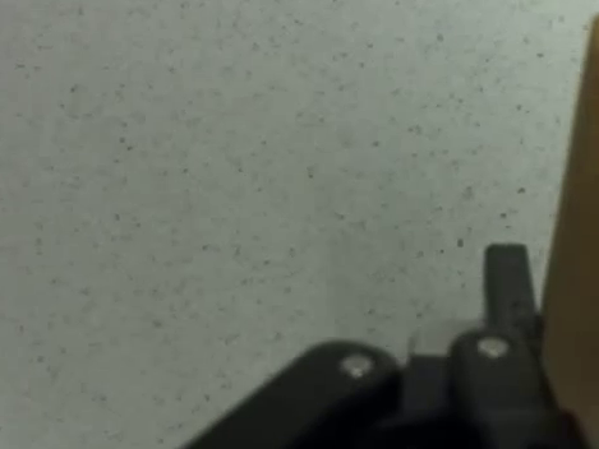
[request] Is the spot at x=68, y=357 more distant from the camera than 600 mm?
[reply] No.
[request] From this vantage point, how far off is the spot at x=429, y=291 (millimeters)? Tell me briefly.
[reply] The camera is 330 mm from the spot at x=429, y=291.
[request] For this photo, is the spot at x=595, y=151 or the spot at x=115, y=102 closer to the camera? Tell me briefly.
[reply] The nearer one is the spot at x=595, y=151.
[request] Pick the farther one: the spot at x=328, y=392 or the spot at x=268, y=103. Tell me briefly.
[reply] Farther: the spot at x=268, y=103
